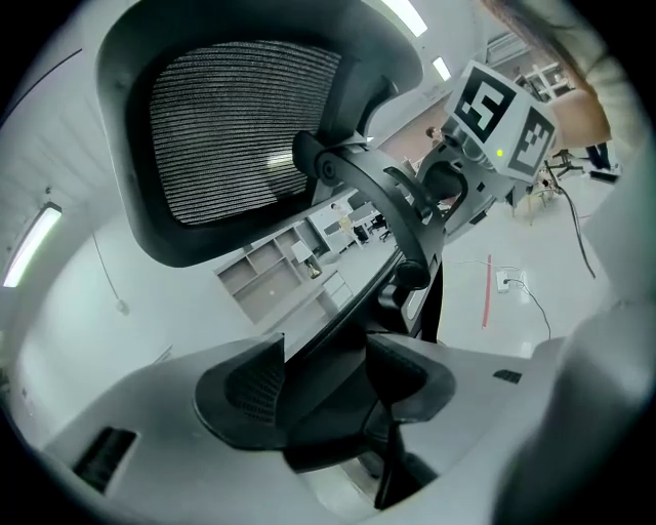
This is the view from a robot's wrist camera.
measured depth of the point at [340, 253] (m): 4.86
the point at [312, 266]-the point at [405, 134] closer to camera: point at [312, 266]
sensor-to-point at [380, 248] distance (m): 3.26
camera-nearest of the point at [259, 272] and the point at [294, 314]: point at [294, 314]
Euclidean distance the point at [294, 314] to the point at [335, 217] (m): 4.34
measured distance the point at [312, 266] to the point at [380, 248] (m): 2.19
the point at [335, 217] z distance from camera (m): 5.03
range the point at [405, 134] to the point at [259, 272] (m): 5.72
